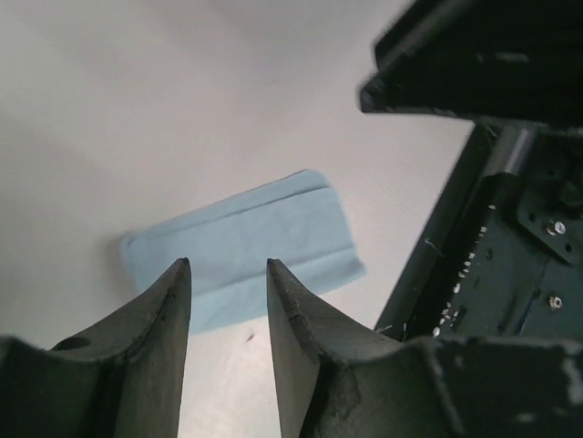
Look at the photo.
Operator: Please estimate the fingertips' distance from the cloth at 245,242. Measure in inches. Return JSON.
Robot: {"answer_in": 3.1}
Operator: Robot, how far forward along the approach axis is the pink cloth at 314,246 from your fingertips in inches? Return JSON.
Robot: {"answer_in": null}
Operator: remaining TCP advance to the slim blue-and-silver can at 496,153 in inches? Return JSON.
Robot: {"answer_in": null}
